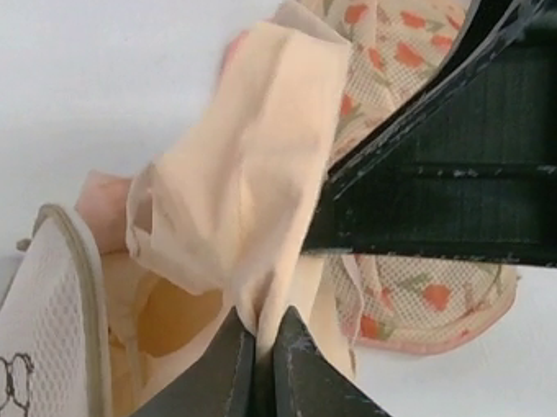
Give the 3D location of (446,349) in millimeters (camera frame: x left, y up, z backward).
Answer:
(-111, -93, -422)

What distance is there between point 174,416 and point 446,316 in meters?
0.361

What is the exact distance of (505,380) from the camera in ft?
1.500

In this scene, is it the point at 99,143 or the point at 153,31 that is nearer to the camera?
the point at 99,143

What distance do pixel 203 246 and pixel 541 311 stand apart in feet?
1.366

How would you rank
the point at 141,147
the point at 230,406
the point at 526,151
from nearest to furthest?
the point at 230,406 → the point at 526,151 → the point at 141,147

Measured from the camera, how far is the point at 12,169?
39.4cm

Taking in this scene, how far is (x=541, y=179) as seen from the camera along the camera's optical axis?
0.172m

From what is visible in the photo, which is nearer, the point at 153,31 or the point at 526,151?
the point at 526,151

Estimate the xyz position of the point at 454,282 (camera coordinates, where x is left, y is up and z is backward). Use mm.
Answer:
(-115, -48, -419)

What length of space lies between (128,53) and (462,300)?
284 mm

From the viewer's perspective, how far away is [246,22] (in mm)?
497

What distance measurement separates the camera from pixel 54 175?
15.81 inches

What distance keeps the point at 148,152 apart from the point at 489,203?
0.966 feet

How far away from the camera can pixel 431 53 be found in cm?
48.3

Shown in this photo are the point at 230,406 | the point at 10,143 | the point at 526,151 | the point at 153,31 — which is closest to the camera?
the point at 230,406

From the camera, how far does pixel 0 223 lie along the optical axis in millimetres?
380

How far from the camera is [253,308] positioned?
0.415 ft

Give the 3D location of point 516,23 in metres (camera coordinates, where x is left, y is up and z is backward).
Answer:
(-0.060, 0.046, -0.163)

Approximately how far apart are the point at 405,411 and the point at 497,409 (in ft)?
0.243

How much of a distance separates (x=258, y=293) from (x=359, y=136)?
1.108ft

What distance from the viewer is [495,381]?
45.4 centimetres
